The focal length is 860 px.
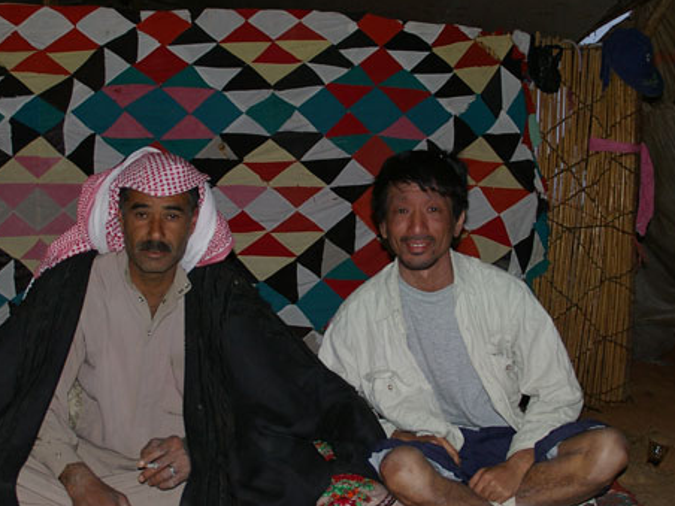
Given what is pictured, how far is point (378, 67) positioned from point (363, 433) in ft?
8.97

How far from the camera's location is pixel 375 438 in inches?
99.6

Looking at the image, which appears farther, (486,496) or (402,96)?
(402,96)

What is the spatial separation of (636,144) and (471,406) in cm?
261

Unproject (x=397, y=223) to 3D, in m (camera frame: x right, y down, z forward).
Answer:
(0.20, -0.10, 2.84)

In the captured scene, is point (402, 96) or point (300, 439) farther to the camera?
point (402, 96)

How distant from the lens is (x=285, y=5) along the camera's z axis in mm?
6340

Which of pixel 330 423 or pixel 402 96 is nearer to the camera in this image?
pixel 330 423

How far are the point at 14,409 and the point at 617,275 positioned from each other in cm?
354

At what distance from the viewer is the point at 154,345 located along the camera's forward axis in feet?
8.50

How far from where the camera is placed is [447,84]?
15.7 ft

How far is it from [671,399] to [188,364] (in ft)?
12.0

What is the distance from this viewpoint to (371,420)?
8.38 ft

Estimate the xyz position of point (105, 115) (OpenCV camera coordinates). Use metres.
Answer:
(-1.27, -0.75, 4.70)

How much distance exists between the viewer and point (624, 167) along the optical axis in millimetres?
4878

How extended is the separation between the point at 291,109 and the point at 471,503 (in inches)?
110

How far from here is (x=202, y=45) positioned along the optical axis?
4.73 metres

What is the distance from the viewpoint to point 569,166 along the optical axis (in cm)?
489

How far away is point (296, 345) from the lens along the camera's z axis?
2.63 metres

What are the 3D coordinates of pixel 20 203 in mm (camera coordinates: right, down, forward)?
(-1734, -270, 4705)

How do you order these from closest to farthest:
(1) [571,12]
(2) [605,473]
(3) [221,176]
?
(2) [605,473]
(3) [221,176]
(1) [571,12]

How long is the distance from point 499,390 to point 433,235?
0.56 meters

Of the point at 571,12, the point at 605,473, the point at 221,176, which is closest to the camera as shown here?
the point at 605,473
